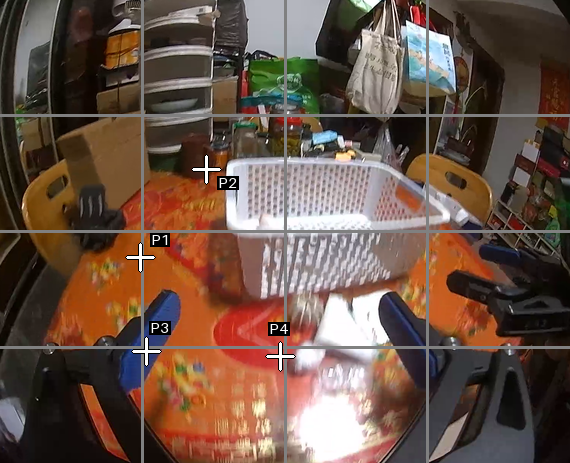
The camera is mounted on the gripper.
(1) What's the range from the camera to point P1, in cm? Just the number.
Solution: 34.0
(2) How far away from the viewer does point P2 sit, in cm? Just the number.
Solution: 60.1
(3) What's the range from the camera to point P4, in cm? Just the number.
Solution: 24.2
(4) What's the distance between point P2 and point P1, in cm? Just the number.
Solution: 33.8
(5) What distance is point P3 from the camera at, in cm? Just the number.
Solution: 7.0
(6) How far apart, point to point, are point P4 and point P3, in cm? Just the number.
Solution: 20.3
